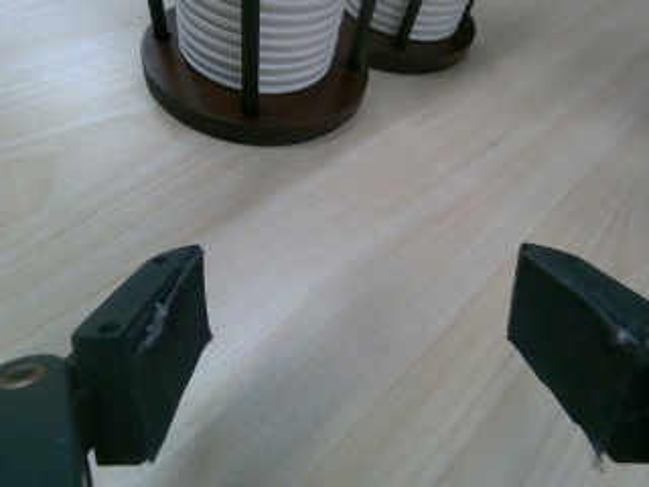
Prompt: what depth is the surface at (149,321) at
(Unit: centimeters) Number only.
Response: 7.0

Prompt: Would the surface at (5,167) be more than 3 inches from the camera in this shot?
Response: yes

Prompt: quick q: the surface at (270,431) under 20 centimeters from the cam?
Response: yes

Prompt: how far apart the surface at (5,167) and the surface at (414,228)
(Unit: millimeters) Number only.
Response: 158

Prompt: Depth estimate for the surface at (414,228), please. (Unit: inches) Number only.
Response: 7.1

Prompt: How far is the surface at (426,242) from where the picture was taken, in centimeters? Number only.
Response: 17.7

